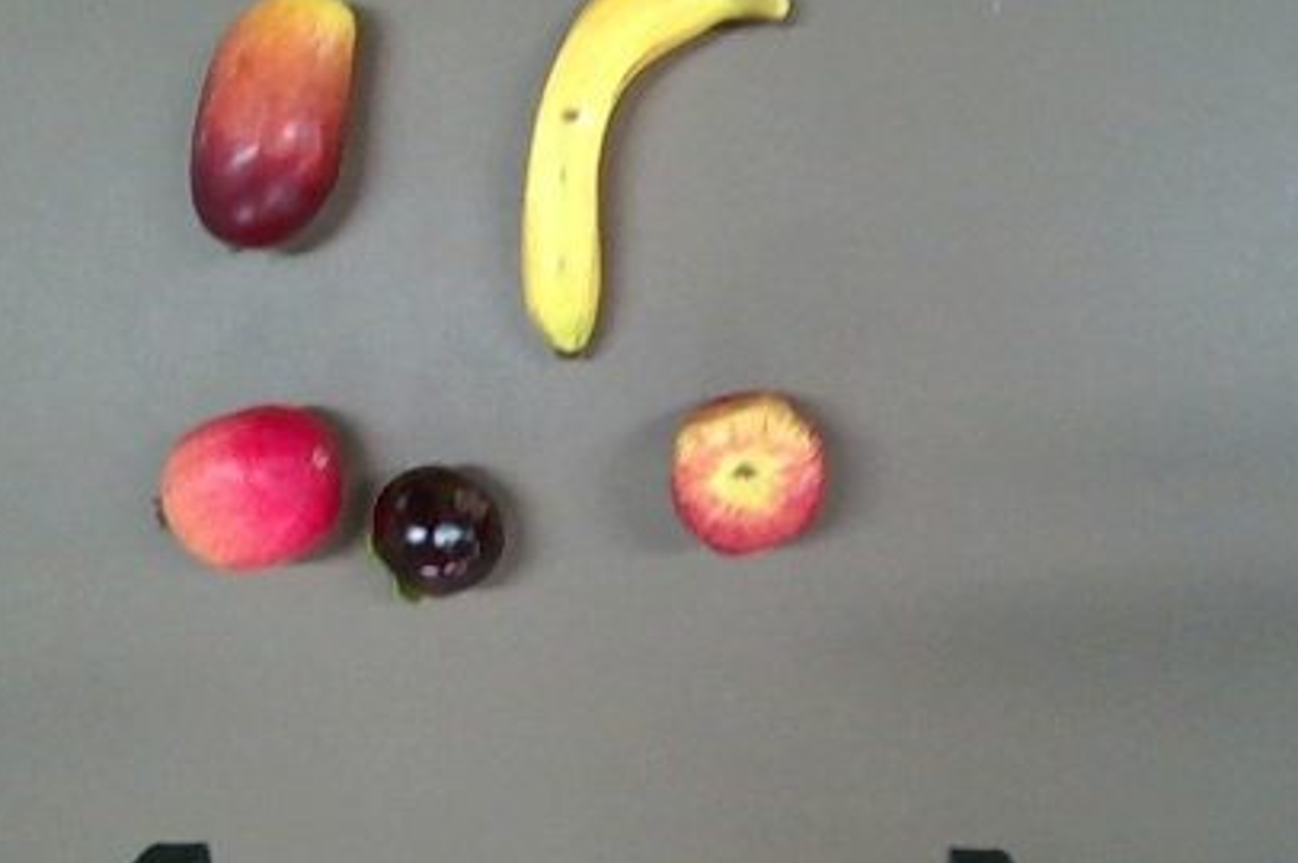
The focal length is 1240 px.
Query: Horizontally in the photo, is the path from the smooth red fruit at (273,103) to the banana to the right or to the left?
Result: Right
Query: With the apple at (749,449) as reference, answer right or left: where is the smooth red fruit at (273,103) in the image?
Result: Left
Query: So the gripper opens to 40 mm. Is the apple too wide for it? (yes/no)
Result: Yes
